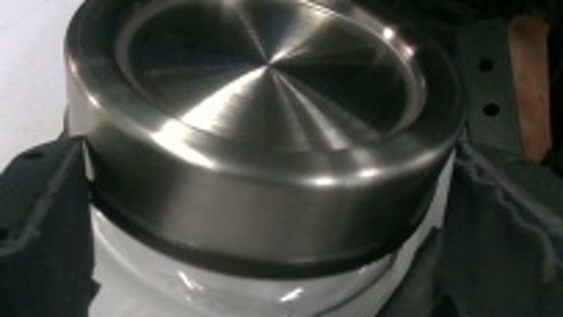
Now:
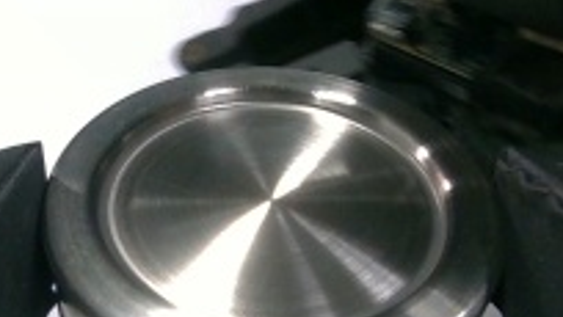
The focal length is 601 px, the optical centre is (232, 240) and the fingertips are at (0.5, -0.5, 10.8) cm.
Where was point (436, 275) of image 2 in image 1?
[405, 130]
